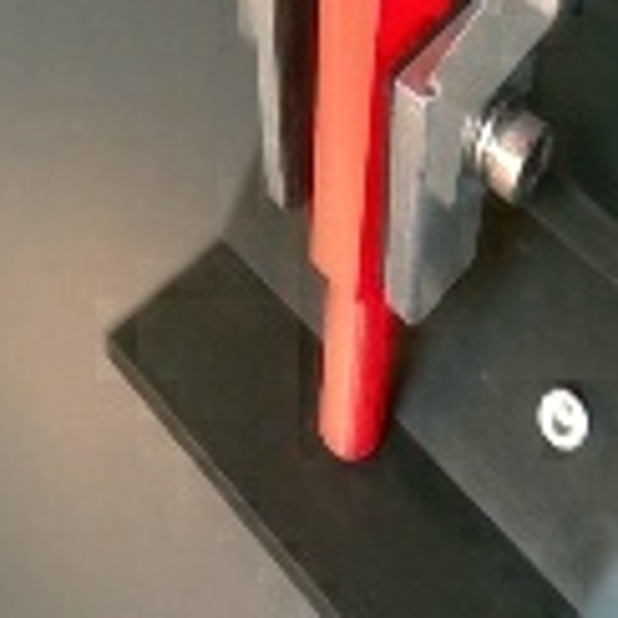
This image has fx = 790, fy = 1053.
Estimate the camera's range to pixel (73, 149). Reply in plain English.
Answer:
I'd estimate 10.2 inches.
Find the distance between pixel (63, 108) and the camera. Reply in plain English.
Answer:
The camera is 10.3 inches from pixel (63, 108).
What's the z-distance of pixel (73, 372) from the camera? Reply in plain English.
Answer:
Pixel (73, 372) sits about 10.1 inches away.
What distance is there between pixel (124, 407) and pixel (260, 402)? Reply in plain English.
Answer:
Estimated: 2.7 inches.
